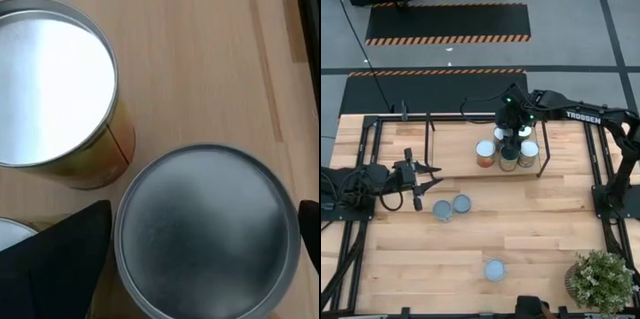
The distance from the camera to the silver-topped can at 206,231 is 9.2 centimeters.
